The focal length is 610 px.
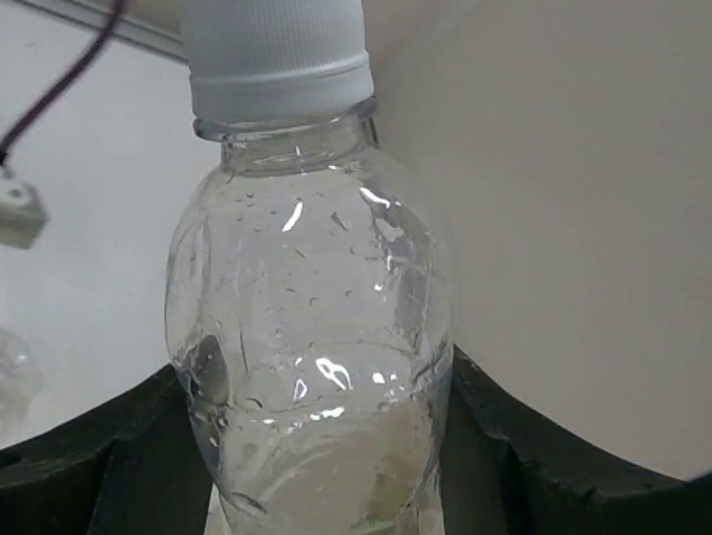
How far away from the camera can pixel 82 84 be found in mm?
650

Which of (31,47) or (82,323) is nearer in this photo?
(82,323)

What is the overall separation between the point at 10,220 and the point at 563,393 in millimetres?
560

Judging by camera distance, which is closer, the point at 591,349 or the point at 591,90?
the point at 591,349

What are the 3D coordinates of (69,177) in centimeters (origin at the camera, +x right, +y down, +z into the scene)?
(-28.0, -8.8, 59.1)

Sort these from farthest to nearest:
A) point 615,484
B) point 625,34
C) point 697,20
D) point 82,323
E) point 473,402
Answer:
point 625,34
point 697,20
point 82,323
point 473,402
point 615,484

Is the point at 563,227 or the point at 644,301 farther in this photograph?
the point at 563,227

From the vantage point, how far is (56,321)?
522mm

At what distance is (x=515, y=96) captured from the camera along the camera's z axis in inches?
30.76

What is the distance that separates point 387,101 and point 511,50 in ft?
0.808

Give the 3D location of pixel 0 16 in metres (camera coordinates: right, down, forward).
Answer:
(-0.369, -0.261, 0.625)

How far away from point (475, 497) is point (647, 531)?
51 millimetres

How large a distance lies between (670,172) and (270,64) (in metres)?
0.609

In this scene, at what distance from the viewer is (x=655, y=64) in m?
0.640

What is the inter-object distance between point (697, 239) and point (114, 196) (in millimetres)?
574

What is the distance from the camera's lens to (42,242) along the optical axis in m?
0.544

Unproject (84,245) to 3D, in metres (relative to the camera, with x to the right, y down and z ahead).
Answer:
(-0.255, -0.020, 0.569)

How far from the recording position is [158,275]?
604 millimetres

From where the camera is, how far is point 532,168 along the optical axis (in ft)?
2.443

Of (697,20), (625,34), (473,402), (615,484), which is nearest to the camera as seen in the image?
(615,484)

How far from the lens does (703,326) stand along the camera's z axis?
56.6 cm

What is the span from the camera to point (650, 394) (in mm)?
594

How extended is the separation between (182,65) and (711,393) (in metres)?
0.683
